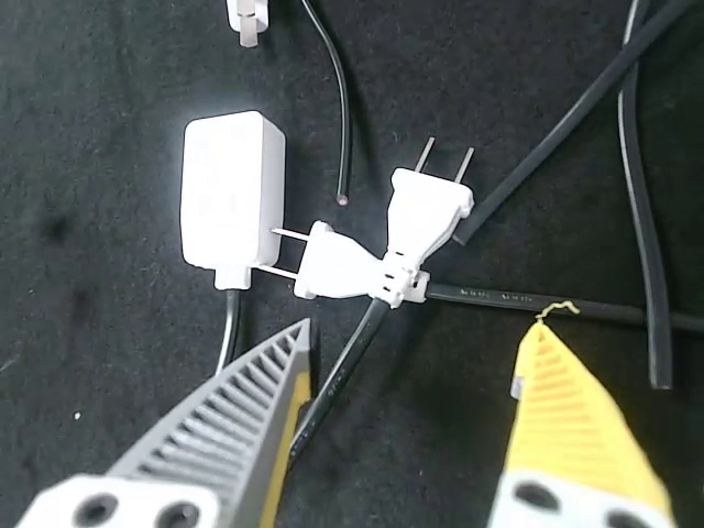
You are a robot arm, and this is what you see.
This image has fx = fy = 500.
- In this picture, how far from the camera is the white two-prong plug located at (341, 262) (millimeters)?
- Approximately 144mm
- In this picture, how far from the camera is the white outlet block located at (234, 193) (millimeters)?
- Approximately 159mm
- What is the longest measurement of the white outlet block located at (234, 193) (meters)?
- Approximately 0.057m
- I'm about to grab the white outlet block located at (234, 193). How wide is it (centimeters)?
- Approximately 3.4cm
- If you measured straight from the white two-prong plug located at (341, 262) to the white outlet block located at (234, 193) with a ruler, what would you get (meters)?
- Approximately 0.043m
